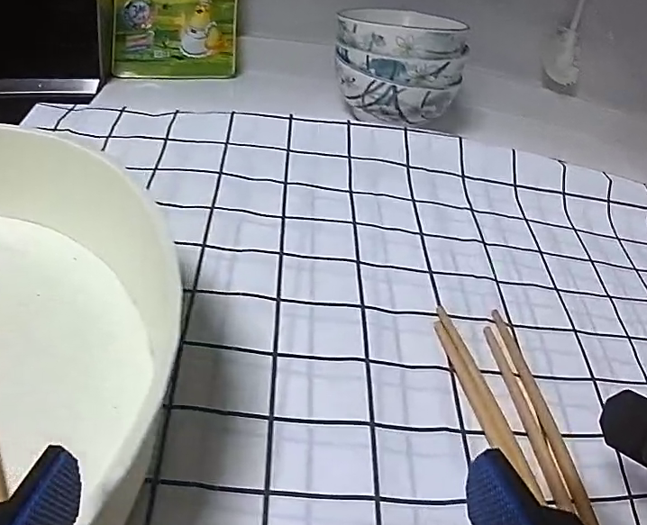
Question: From the camera, how far is the point at x=310, y=185? Reply in plain English.
Answer: Depth: 39.1cm.

Question: I want the one farther from the camera, the point at x=115, y=50 or the point at x=8, y=257. Reply in plain English.
Answer: Probably the point at x=115, y=50.

Question: Okay, how far behind the point at x=189, y=474 does the point at x=621, y=52 sit? Reply in plain English.
Answer: I'd say 32.5cm.

